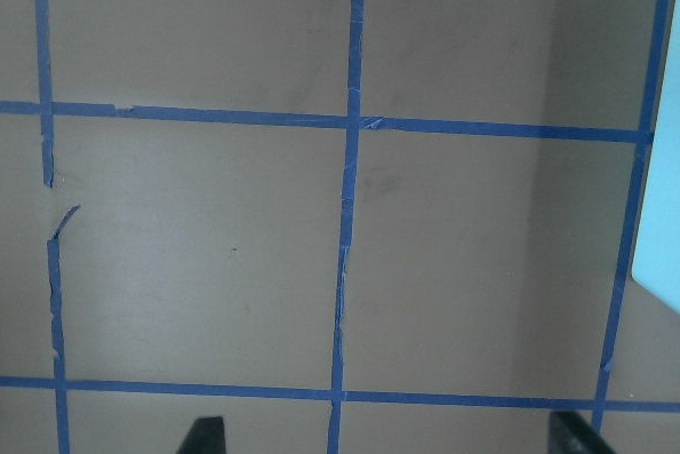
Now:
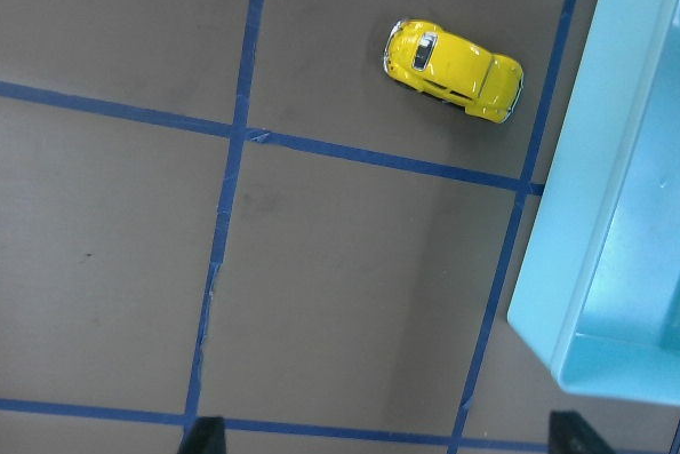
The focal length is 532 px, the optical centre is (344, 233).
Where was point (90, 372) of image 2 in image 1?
[246, 355]
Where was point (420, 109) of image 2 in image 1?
[526, 74]
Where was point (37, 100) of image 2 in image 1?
[180, 118]
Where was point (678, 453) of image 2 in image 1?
out of view
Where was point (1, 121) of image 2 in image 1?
[154, 141]
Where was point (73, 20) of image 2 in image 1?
[203, 44]
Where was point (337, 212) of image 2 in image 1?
[454, 185]
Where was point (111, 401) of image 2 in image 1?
[265, 381]
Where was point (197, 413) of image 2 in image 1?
[341, 388]
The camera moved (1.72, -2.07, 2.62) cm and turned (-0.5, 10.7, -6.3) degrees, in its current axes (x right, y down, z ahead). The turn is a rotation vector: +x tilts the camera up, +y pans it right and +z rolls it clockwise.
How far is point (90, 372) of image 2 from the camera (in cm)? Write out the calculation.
In image 1: (246, 355)
Lens distortion: small
With the camera's turn undone = (246, 355) rotated by (0.5, -10.7, 6.3) degrees = (125, 339)
Shift in x = 125 - 90 = 35 px
Pixels from centre = 125 - 344 = -219 px
Depth = (focal length · move right - pixels from centre · move ahead) / shift = (532 · 1.72 - (-219) · 2.62) / 35 = (915.04 - (-573.78)) / 35 = 1488.82 / 35 = 42.5 cm
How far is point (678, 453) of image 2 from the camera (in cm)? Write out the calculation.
In image 1: out of view, so can't triangulate
Depth ≈ 54.1 cm
